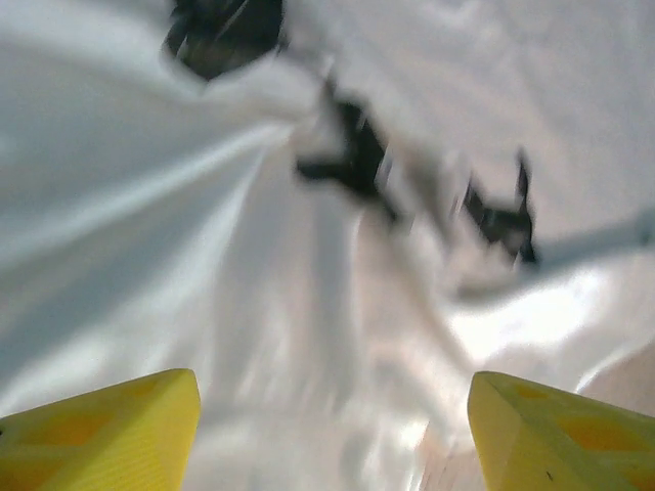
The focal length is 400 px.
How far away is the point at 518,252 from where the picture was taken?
9.81 inches

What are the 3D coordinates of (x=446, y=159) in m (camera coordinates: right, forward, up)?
(0.071, 0.235, 0.051)

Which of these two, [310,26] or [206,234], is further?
[310,26]

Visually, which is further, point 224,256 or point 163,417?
point 224,256

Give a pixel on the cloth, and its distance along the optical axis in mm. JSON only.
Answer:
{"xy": [328, 338], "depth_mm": 188}

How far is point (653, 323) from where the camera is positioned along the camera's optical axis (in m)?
0.299

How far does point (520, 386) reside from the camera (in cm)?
8.1

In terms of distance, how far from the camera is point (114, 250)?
0.530 ft

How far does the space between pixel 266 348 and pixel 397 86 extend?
0.160 metres

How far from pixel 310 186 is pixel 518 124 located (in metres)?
0.158

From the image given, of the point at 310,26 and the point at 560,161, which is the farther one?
the point at 560,161

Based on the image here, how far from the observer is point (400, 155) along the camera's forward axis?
0.729 feet

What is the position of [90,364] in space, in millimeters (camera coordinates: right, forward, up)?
(-91, 151, -46)

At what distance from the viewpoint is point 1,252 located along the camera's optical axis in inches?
5.77

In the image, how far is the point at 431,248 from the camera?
22.4 cm

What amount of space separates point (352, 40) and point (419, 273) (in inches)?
5.24

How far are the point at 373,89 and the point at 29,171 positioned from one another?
166 mm

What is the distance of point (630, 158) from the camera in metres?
0.310
